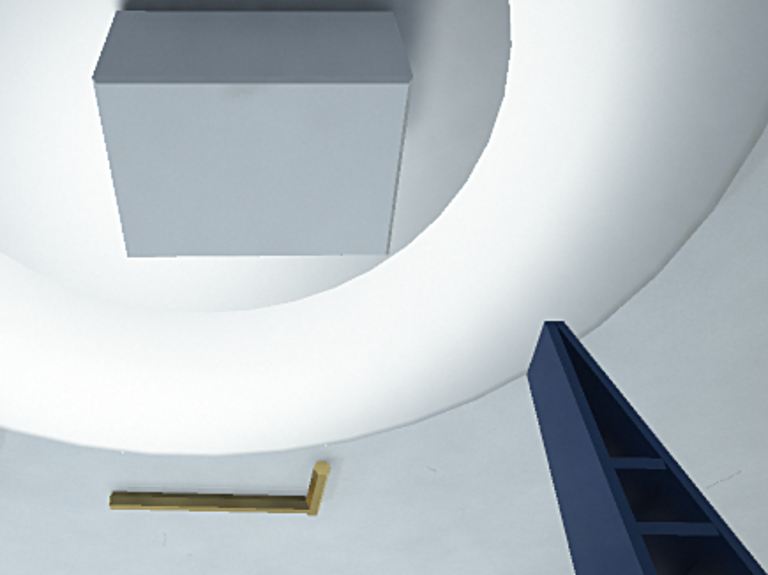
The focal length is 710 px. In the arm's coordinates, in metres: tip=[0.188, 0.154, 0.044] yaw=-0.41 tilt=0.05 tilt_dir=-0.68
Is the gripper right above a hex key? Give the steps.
Hex key: at (228, 500)
Spot straight below the gripper: (248, 191)
Gap right in the image ≈ -0.018 m
Gap up in the image ≈ -0.185 m
Image right, in the arm's axes = (cos(yaw), sin(yaw)) = (cos(-0.41), sin(-0.41)) = (0.917, -0.399)
Image up, in the arm's axes = (-sin(yaw), cos(yaw)) = (0.399, 0.917)
Move = gap right · image right + gap up · image up = -0.018 · (0.917, -0.399) + (-0.185) · (0.399, 0.917) = (-0.090, -0.162) m
New position = tip + move = (0.188, 0.154) + (-0.090, -0.162) = (0.098, -0.008) m
Length of the move = √((-0.090)² + (-0.162)²) = 0.185 m
Lined up (within 0.02 m)? 0.185 ≥ 0.02, so no
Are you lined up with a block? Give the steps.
Block: at (255, 131)
Spot straight below the gripper: (248, 191)
Gap right in the image ≈ 0.003 m
Gap up in the image ≈ 0.014 m
Image right, in the arm's axes = (cos(yaw), sin(yaw)) = (cos(-0.41), sin(-0.41)) = (0.917, -0.399)
Image up, in the arm's axes = (-sin(yaw), cos(yaw)) = (0.399, 0.917)
Move = gap right · image right + gap up · image up = 0.003 · (0.917, -0.399) + 0.014 · (0.399, 0.917) = (0.008, 0.012) m
New position = tip + move = (0.188, 0.154) + (0.008, 0.012) = (0.196, 0.166) m
Length of the move = √(0.008² + 0.012²) = 0.014 m
Lined up (within 0.02 m)? 0.014 < 0.02, so yes
